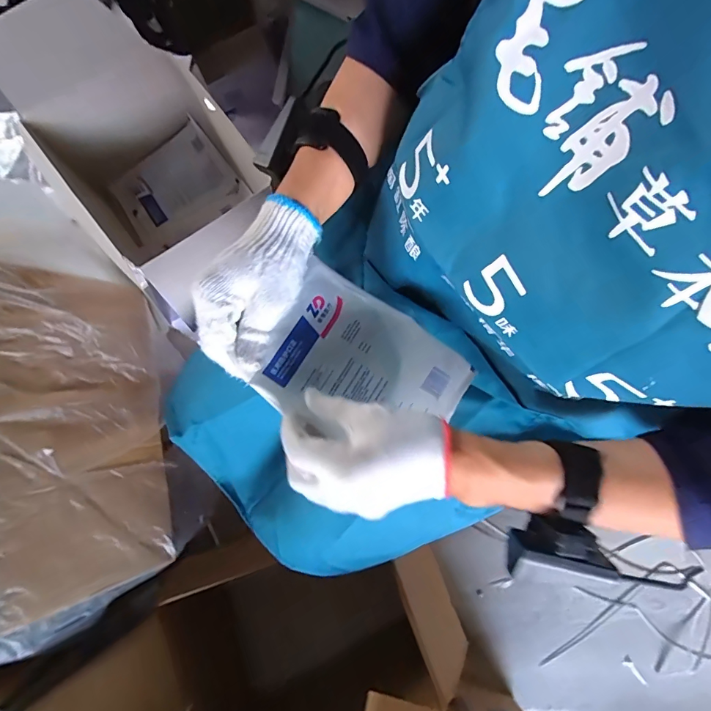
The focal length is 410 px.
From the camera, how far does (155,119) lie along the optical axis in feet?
2.078

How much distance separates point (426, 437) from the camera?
291mm

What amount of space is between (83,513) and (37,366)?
179 millimetres

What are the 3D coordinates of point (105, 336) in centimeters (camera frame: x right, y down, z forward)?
(-32.8, -2.5, 53.8)

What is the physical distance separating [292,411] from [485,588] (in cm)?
83.4

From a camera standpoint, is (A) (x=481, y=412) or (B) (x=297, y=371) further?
(A) (x=481, y=412)

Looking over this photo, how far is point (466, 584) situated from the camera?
933 millimetres

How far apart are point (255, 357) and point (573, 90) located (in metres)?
0.264

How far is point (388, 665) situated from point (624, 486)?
67.1 cm

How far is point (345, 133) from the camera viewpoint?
345 millimetres

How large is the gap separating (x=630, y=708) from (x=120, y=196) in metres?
1.462

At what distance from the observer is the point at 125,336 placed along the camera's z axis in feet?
1.854

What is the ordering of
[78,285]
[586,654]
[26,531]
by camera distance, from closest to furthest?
[26,531], [78,285], [586,654]

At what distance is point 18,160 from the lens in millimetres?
952

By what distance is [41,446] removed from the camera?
0.458m

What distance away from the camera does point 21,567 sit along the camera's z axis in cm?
41.7

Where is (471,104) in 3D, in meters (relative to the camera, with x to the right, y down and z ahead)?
(0.067, -0.145, 0.237)

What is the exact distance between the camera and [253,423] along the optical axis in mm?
493

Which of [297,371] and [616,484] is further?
[297,371]

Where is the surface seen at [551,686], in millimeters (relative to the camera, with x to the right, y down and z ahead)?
(425, 718, 890)

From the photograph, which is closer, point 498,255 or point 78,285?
point 498,255

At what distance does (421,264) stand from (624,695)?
44.94 inches

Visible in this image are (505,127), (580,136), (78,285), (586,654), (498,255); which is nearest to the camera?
(580,136)
